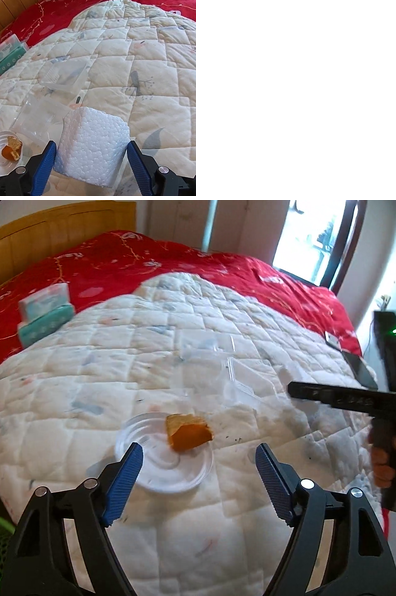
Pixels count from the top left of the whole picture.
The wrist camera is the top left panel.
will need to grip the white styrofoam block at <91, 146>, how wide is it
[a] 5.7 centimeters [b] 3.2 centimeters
a
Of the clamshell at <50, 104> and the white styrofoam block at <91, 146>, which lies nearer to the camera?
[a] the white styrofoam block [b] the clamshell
a
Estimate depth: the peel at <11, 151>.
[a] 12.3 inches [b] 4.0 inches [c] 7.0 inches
c
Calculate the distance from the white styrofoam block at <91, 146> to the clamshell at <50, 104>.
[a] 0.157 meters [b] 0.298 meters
a
